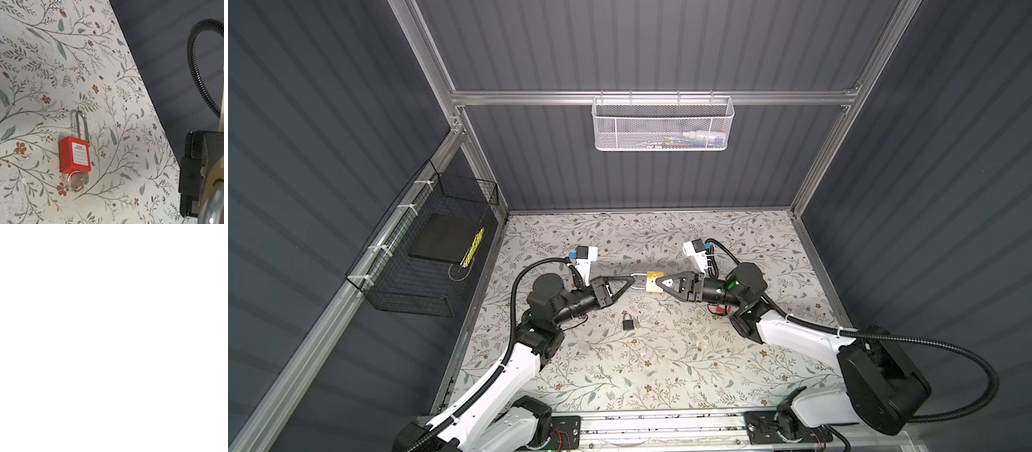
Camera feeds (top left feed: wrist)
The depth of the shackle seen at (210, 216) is 9 centimeters.
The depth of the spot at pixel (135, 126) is 66 centimeters.
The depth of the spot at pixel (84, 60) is 61 centimeters.
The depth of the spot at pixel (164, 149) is 73 centimeters.
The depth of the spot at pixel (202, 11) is 74 centimeters.
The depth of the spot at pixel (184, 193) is 23 centimeters.
